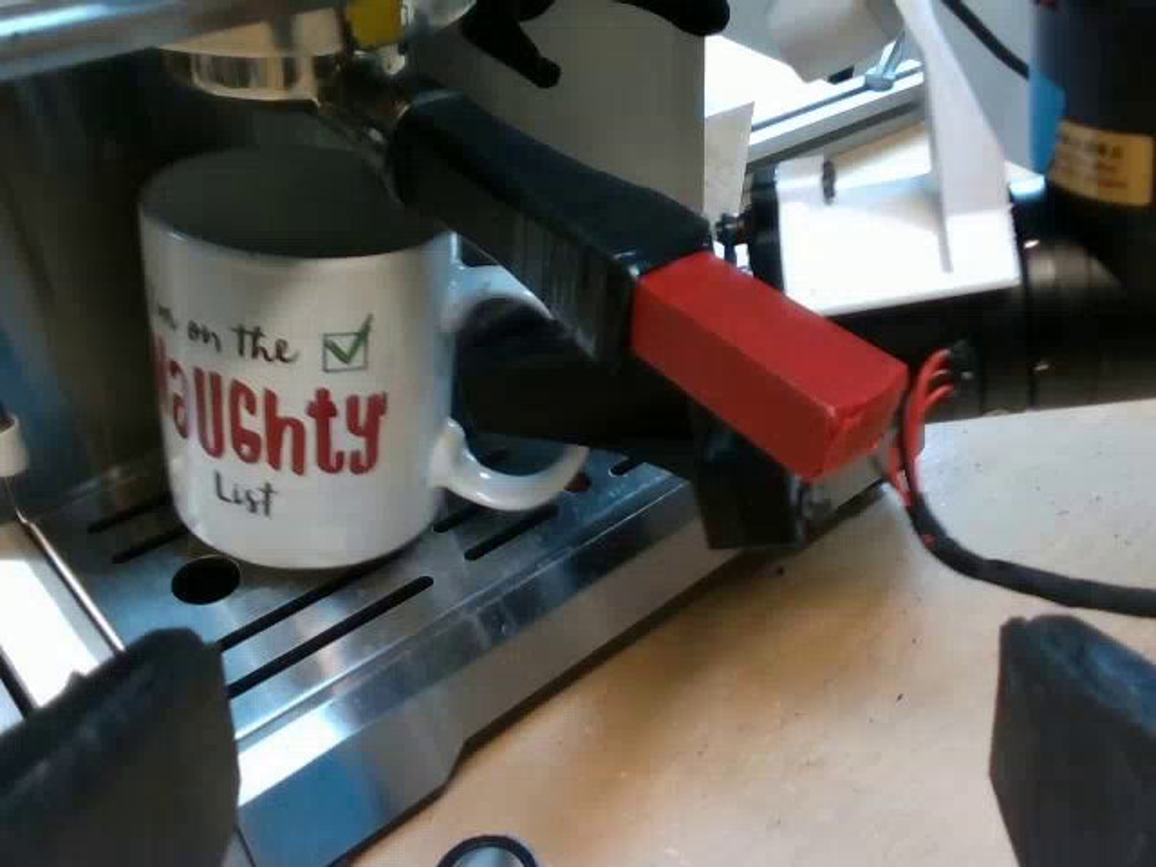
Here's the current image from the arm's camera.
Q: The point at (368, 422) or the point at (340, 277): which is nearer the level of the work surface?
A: point at (368, 422)
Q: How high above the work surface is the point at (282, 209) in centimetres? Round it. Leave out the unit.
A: 15
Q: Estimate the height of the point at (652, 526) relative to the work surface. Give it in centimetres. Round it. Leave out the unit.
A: 5
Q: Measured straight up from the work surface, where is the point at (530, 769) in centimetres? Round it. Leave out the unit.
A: 0
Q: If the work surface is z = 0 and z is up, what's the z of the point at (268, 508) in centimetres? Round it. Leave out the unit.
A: 9
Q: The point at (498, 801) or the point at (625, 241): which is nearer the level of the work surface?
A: point at (498, 801)
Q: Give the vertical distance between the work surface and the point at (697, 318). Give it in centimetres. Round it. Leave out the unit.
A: 19
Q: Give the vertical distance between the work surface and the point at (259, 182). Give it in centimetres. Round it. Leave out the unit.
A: 16
